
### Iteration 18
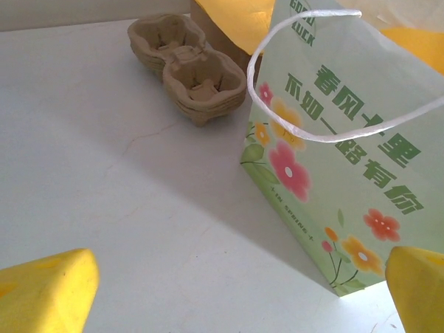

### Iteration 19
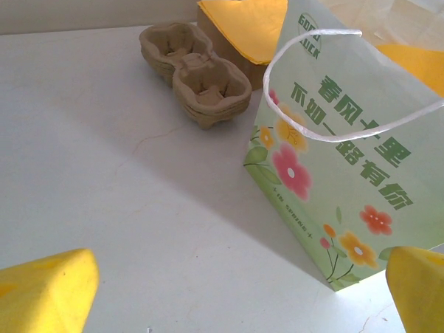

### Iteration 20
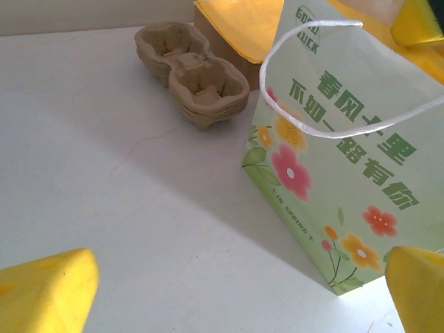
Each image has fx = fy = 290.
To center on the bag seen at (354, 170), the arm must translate right.
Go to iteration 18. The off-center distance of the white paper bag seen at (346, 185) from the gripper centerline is 0.087 m to the right.
